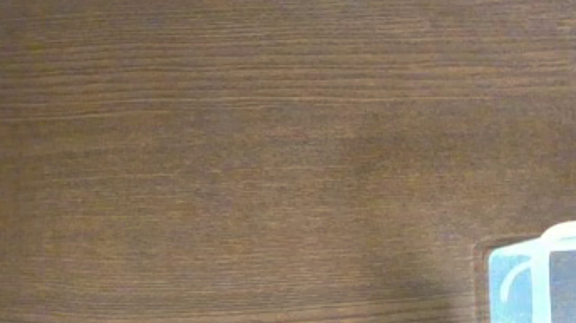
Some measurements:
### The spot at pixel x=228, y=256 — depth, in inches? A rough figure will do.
That's 15 in.

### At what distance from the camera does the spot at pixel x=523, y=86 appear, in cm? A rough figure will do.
The spot at pixel x=523, y=86 sits about 39 cm away.

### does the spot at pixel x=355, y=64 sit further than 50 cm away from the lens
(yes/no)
no

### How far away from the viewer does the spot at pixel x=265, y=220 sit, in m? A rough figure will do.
It's roughly 0.37 m from the lens.

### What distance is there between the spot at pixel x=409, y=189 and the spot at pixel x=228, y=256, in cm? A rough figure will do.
roughly 13 cm

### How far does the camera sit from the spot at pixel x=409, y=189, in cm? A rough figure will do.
The camera is 38 cm from the spot at pixel x=409, y=189.

